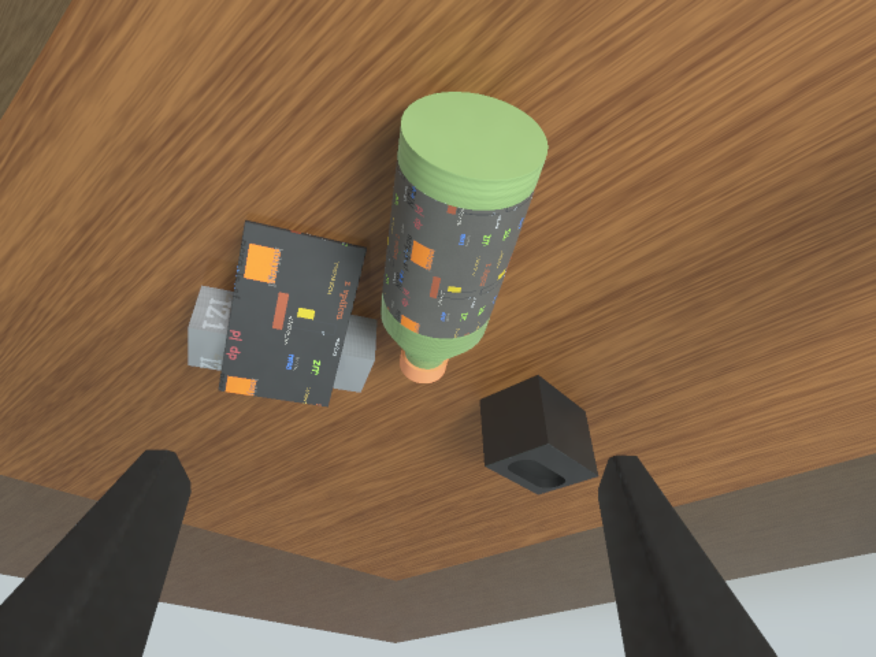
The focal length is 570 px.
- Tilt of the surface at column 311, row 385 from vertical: 62°
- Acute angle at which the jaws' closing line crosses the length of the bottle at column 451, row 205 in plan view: 82°
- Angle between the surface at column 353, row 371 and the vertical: 90°
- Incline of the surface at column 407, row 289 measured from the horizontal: 41°
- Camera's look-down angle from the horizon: 38°
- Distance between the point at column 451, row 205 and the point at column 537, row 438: 23 cm
